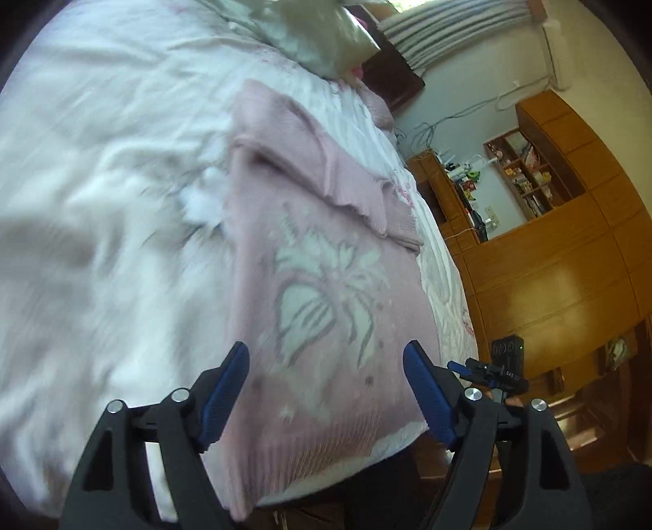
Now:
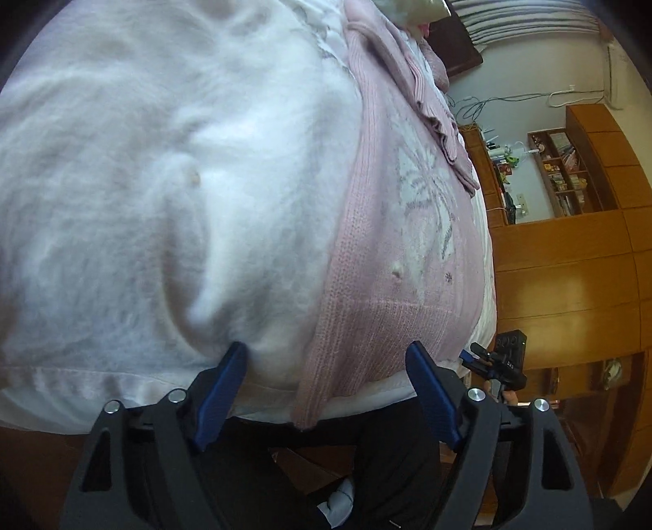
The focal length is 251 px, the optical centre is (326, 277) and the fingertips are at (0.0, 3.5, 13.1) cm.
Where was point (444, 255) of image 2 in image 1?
[361, 362]
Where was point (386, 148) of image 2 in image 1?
[259, 315]
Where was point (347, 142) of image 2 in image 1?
[212, 340]
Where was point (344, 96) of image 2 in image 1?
[202, 293]
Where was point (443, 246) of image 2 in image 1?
[359, 354]
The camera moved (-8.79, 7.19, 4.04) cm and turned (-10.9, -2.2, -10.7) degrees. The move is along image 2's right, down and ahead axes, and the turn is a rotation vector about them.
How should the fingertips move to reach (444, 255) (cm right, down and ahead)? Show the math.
In image 1: (361, 362)
Lens distortion: too large to triangulate
Depth by eye ≈ 24.2 cm
Right of the camera ≈ 12.4 cm
Down from the camera ≈ -2.2 cm
Offset = (right, down, depth) − fingertips = (12.4, -2.2, 24.2) − (0.0, 3.5, 13.1) = (12.4, -5.7, 11.1) cm
Would the fingertips close on that exact spot? no
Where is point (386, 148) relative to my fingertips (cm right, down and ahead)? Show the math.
In image 1: (259, 315)
Lens distortion: too large to triangulate
Depth by eye ≈ 15.1 cm
Right of the camera ≈ 4.1 cm
Down from the camera ≈ -8.8 cm
Offset = (right, down, depth) − fingertips = (4.1, -8.8, 15.1) − (0.0, 3.5, 13.1) = (4.1, -12.3, 2.0) cm
Would the fingertips close on that exact spot? no
